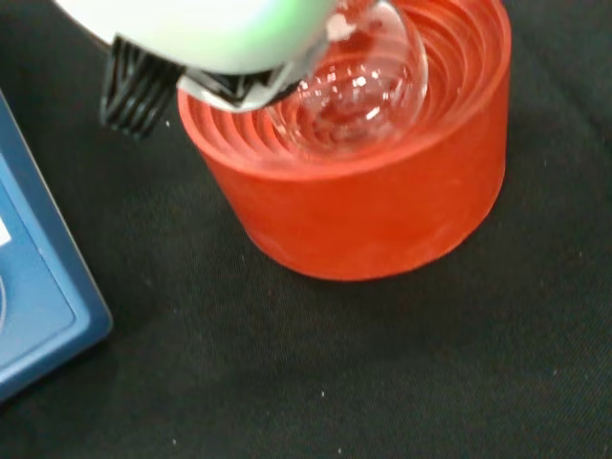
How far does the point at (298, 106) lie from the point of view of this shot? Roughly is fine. Depth: 7 inches.
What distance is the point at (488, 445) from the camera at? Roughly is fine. Estimated at 6 inches.
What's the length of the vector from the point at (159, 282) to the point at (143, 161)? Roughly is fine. They're about 2 inches apart.
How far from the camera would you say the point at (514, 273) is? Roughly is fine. Approximately 7 inches.
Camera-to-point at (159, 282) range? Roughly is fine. 8 inches from the camera.
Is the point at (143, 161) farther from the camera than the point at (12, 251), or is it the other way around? The point at (143, 161).
